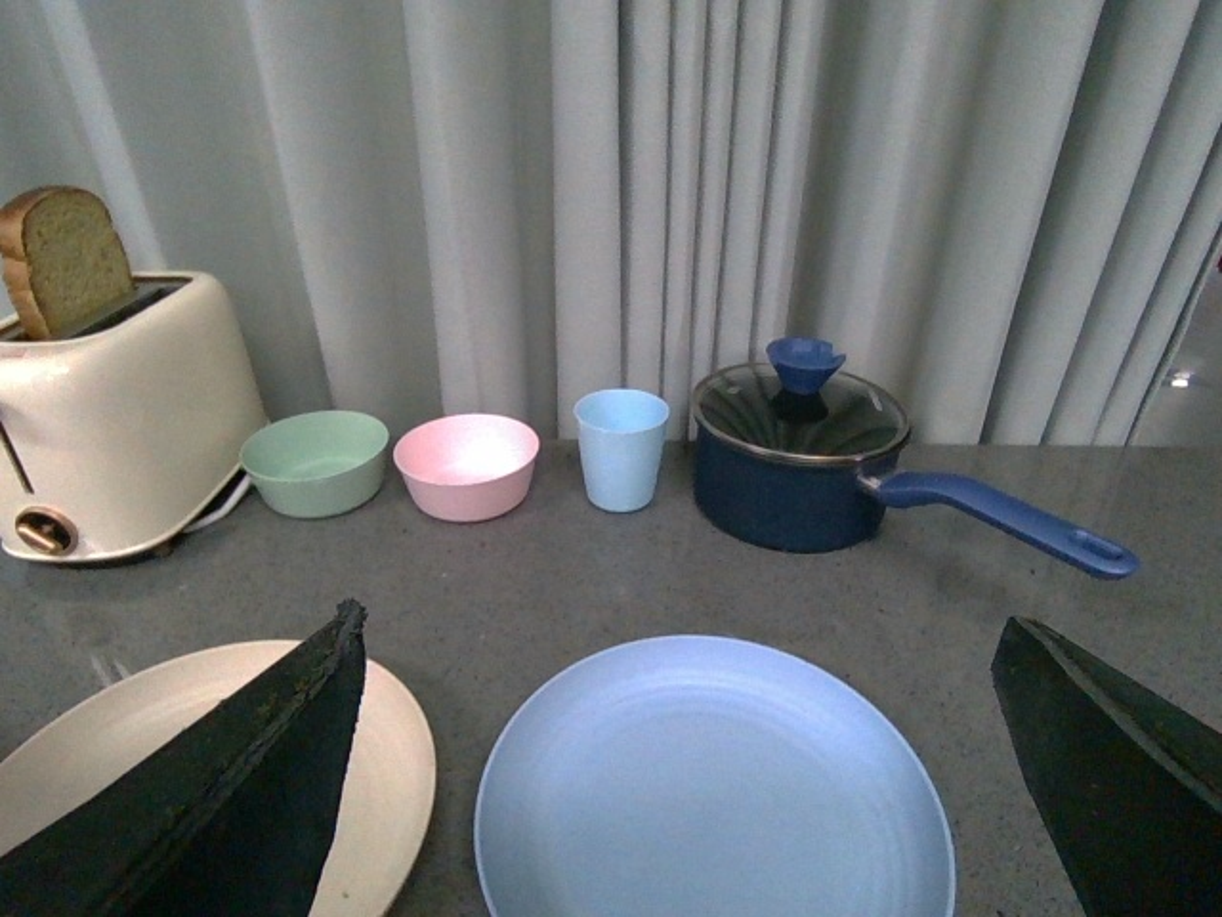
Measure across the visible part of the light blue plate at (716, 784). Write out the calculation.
Physical span ≈ 22.2 cm
Opposite edges: (482, 776), (928, 776)
Span in the image = 928 - 482 = 446 px
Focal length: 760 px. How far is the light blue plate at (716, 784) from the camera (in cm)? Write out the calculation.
Distance from the camera = focal length × physical span / span in the image = 760 × 22.2 / 446 = 37.8 cm
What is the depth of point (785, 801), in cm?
38.4
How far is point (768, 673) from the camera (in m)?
0.44
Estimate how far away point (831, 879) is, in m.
0.35
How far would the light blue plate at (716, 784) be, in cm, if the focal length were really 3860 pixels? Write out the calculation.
Distance from the camera = focal length × physical span / span in the image = 3860 × 22.2 / 446 = 192.1 cm
